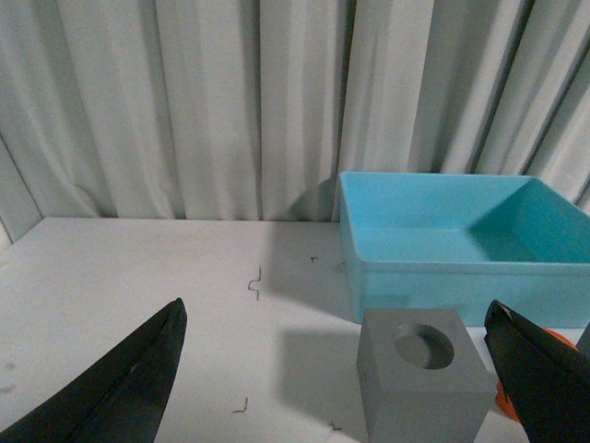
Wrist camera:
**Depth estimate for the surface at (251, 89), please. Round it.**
52cm.

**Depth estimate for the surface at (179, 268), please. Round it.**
54cm.

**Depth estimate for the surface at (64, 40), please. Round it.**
49cm.

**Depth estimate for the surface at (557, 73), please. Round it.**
51cm.

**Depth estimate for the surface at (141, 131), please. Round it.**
55cm.

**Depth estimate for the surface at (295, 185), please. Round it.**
61cm.

